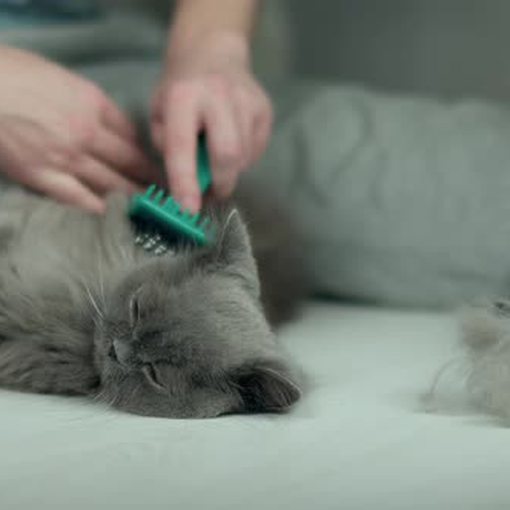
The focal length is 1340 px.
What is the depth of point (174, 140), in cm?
89.7
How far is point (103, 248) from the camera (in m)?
0.908
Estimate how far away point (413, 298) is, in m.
1.076
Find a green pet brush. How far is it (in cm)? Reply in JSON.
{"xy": [169, 214], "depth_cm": 87.5}
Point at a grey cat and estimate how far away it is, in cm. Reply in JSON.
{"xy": [97, 304], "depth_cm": 85.8}
